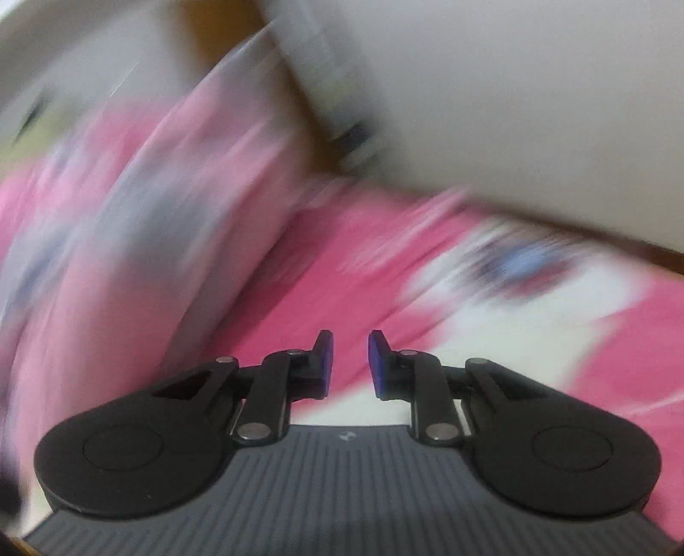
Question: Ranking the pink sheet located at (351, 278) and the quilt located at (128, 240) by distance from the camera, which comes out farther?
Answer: pink sheet

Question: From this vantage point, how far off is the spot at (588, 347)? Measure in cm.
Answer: 18.0

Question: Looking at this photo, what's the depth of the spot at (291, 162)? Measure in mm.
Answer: 529

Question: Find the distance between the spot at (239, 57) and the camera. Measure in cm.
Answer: 44.5

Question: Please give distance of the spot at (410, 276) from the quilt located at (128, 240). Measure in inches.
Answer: 12.7

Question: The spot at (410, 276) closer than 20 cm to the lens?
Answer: no

